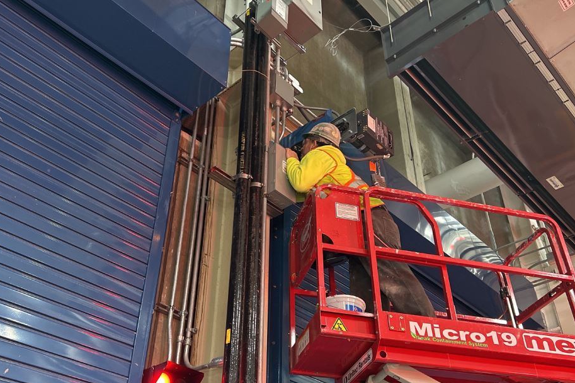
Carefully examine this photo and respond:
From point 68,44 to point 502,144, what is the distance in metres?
5.62

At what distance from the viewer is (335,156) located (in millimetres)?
5694

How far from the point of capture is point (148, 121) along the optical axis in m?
5.52

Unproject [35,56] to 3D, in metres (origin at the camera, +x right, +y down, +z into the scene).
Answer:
(-2.17, -1.17, 4.74)

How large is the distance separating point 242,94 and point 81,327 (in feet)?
10.4

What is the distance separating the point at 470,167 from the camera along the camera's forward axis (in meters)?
11.5

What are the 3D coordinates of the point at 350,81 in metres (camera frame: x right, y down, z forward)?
(1.34, -2.34, 11.79)

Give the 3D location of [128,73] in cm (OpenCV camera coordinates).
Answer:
(-158, -118, 550)

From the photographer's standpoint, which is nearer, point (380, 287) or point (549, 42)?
point (380, 287)

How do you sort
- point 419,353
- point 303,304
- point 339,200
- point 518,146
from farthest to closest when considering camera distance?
point 518,146 → point 303,304 → point 339,200 → point 419,353

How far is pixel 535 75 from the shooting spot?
6.47 metres

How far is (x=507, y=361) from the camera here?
4480 millimetres

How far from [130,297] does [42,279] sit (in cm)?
75

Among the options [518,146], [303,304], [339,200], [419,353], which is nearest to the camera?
[419,353]

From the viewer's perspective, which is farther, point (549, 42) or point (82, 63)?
point (549, 42)

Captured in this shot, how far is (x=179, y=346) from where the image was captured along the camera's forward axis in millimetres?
5028

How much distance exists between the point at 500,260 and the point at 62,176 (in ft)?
20.9

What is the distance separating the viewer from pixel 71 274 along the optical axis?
428cm

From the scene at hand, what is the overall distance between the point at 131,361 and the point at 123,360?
72 millimetres

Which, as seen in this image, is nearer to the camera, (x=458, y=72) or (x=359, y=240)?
(x=359, y=240)

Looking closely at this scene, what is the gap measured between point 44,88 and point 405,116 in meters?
8.85

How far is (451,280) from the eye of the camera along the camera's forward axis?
8.72 meters

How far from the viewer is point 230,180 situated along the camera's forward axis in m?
6.16
